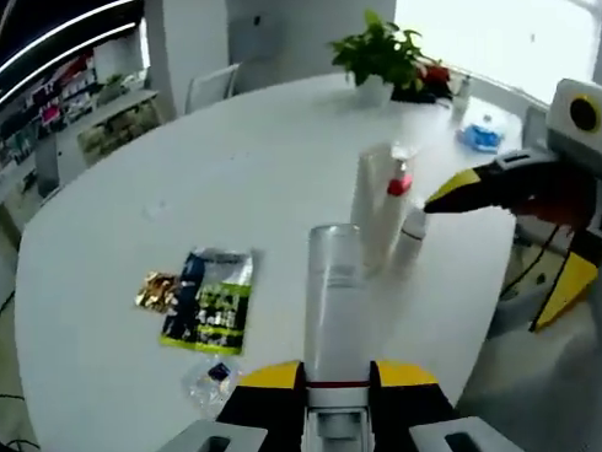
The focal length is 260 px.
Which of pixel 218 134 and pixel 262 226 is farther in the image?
pixel 218 134

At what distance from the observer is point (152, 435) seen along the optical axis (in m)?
0.184

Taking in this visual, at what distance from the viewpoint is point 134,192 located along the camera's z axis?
537mm

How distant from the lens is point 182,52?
1897 mm

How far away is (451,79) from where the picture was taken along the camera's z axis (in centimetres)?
119.7

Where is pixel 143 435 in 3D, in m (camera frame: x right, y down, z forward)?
(-0.192, 0.228, 0.182)

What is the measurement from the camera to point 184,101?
7.302 feet

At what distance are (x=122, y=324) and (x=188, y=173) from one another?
377 millimetres

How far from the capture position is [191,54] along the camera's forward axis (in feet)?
6.497

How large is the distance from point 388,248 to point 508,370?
0.713 ft

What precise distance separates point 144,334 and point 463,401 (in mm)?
410

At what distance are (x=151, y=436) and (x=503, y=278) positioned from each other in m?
0.531

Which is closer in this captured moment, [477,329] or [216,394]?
[216,394]

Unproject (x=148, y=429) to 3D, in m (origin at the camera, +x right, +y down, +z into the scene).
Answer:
(-0.185, 0.221, 0.189)

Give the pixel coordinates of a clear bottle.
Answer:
[333,305]

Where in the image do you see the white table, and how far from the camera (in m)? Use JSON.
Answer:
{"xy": [252, 181], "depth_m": 0.516}

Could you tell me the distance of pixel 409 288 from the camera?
0.316 m

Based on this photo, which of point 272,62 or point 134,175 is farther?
point 272,62

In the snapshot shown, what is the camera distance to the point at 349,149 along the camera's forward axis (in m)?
0.607
